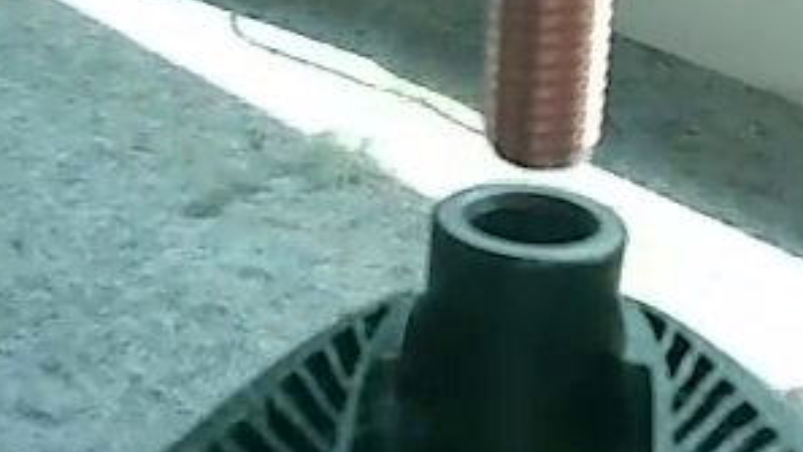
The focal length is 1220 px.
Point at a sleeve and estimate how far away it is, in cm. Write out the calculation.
Position in the image: (520, 393)
Endpoints: (401, 387), (625, 387)
Apparent size = 625 - 401 = 224 px
Physical size ≈ 2.2 cm
Distance from the camera = focal length · physical size / apparent size = 1220 · 2.2 / 224 = 12.0 cm
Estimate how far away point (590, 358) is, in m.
0.118
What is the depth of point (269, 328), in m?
0.342
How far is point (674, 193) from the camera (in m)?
0.441
